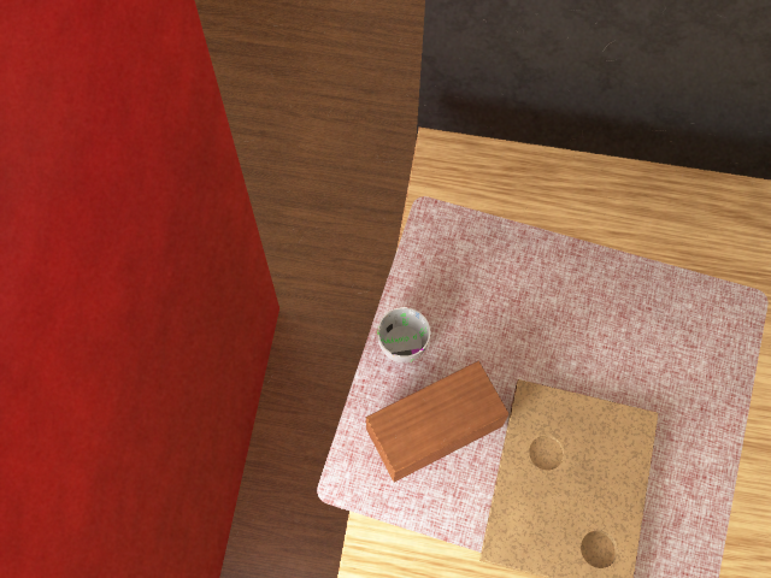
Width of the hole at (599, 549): 0.040 metres
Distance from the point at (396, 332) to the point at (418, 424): 0.137 metres
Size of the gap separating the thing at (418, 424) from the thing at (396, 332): 0.041 metres
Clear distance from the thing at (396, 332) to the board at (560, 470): 0.112 metres
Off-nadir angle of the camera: 21 degrees
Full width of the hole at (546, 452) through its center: 0.039 metres
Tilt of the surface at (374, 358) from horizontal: 0 degrees
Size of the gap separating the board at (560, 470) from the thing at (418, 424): 0.005 metres
